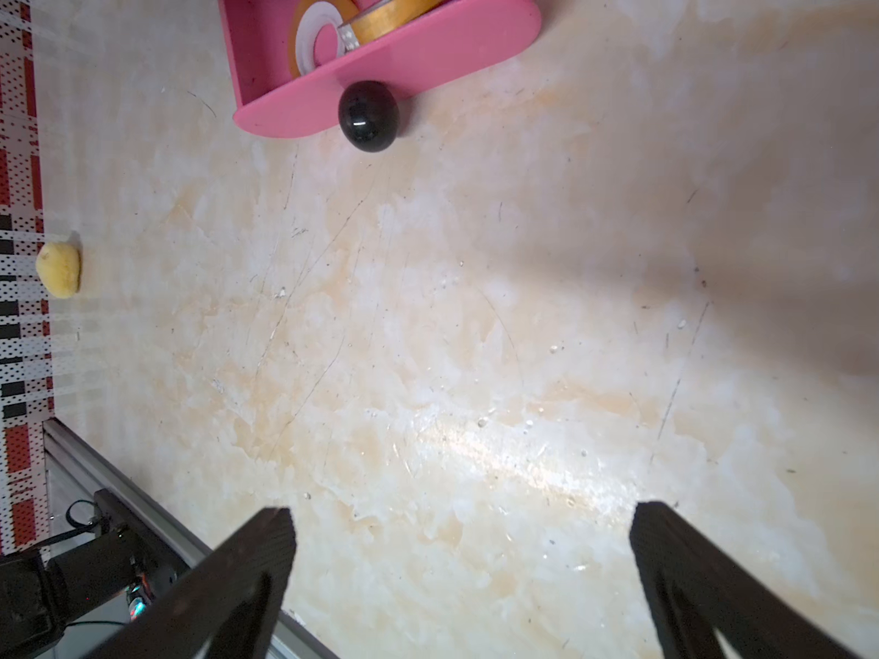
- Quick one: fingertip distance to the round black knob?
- 17.5 cm.
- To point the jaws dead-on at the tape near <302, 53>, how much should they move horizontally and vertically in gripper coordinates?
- Left 9.4 cm, up 12.5 cm.
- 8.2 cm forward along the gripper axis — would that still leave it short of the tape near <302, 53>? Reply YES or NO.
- YES.
